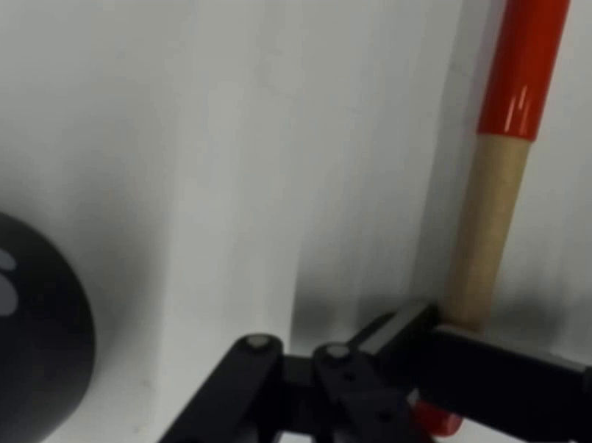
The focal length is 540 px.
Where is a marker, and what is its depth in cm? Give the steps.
Location: (490, 228)
Opposite edges: (474, 154), (525, 166)
Size in the image = √((525 - 474)² + (166 - 154)²) = 52 px
True size ≈ 1.3 cm
Distance = focal length · true size / size in the image = 540 · 1.3 / 52 = 13.5 cm
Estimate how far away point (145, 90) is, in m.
0.159
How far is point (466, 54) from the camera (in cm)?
14.9
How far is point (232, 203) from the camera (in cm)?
16.2
